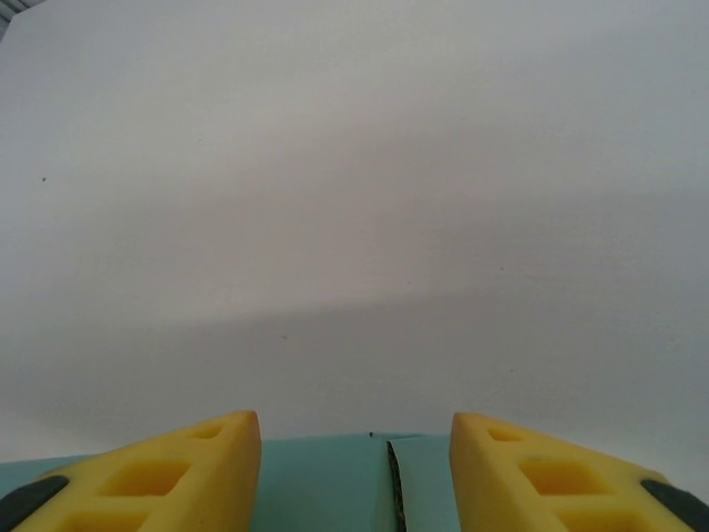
(1) How far away does the surface at (x=572, y=447) sit from the point where this was shot?
Solution: 0.074 m
(2) How far away does the surface at (x=577, y=359) sit from the point where this was shot?
Solution: 0.172 m
(3) How far away does the surface at (x=361, y=115) sit from the point where this was shot?
Solution: 0.265 m
(4) How far away does the surface at (x=532, y=283) sit from the point where this was shot?
Solution: 0.190 m
(5) How far away does the surface at (x=441, y=477) sit from the point where this was shot?
Solution: 0.173 m
(6) How far away does the surface at (x=137, y=454) sit from the point where this was shot?
Solution: 0.070 m
(7) Is distance camera to the surface at (x=514, y=270) smaller than 0.11 m? Write 1 for yes and 0 for no.
Solution: 0
